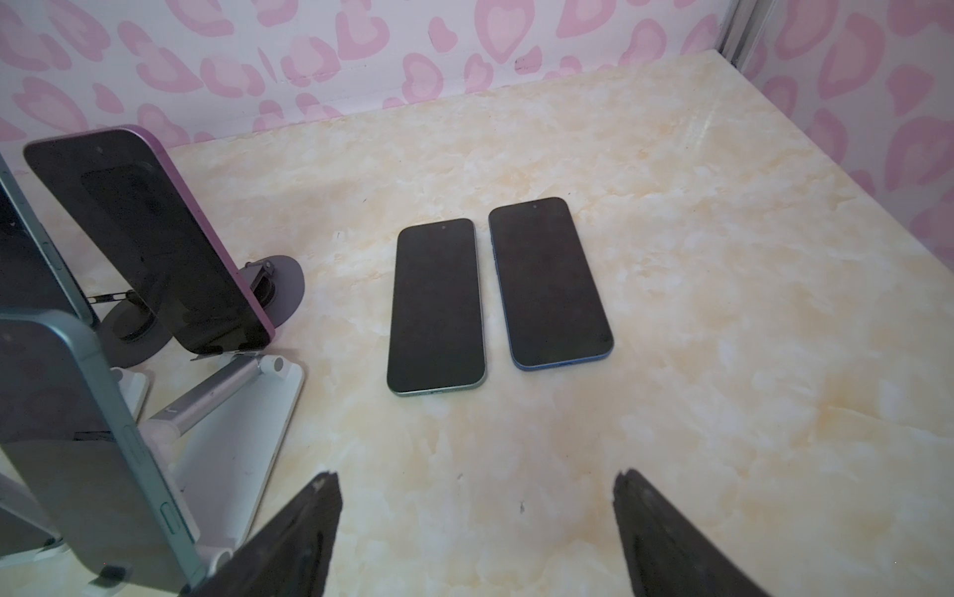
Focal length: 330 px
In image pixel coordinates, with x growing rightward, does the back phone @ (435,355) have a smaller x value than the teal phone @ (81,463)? no
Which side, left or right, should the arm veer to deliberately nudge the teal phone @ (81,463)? left
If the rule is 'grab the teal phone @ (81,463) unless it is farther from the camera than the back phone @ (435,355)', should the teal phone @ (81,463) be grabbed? yes
